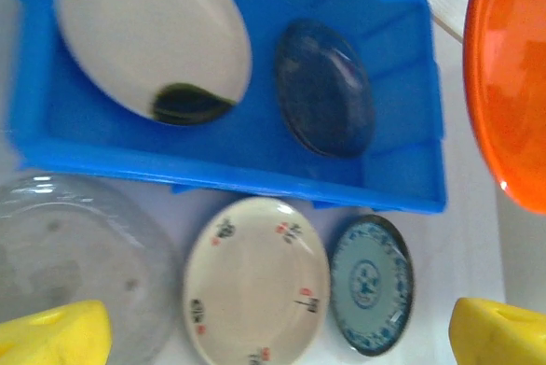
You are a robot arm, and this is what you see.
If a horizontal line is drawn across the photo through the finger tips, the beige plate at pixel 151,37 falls above it.
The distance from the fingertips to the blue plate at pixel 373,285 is 14.0 in.
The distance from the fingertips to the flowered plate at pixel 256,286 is 9.3 in.
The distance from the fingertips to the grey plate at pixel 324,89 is 13.1 in.
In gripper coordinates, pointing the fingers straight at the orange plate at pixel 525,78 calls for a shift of 4.9 in to the right and 1.6 in up.
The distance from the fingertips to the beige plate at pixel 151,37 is 10.2 in.
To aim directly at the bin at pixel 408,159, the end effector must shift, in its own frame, down.
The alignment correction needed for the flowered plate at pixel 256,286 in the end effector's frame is 0.7 in to the left and 5.9 in down.
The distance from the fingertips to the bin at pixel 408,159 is 13.2 in.
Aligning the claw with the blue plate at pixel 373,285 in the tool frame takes 4.4 in to the right and 8.6 in down.
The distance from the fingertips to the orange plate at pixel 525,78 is 6.9 in.
